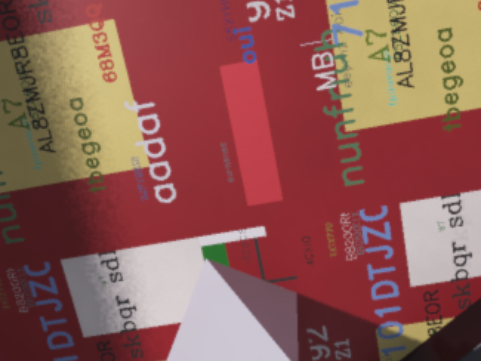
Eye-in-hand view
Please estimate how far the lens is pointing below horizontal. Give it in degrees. 76 degrees.
